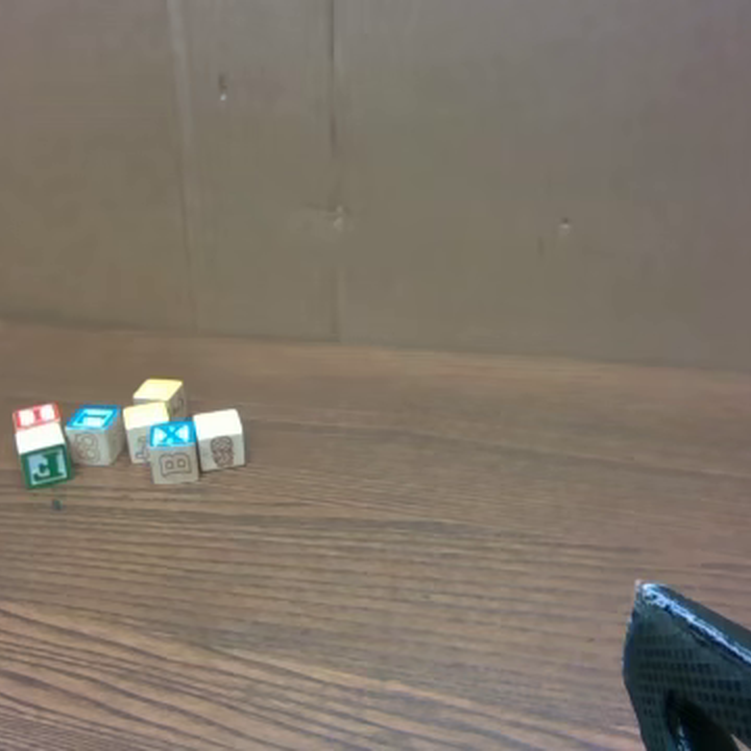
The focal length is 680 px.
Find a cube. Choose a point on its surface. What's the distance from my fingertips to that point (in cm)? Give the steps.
Where the fingertips would meet: pixel (293, 621), depth ≈ 9.5 cm
Cube: pixel (220, 428), depth ≈ 45.6 cm
Ahead = object depth − fingertip depth = 45.6 − 9.5 = 36.1 cm
Right of the fingertips ≈ -5.0 cm
Down from the fingertips ≈ 0.3 cm
Distance = √(ahead² + right² + down²) = √(36.1² + (-5.0)² + 0.3²) = 36.4 cm
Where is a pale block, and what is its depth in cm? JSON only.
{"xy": [159, 389], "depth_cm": 51.2}
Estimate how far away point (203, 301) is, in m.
0.680
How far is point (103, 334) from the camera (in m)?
0.702
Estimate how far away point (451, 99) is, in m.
0.535
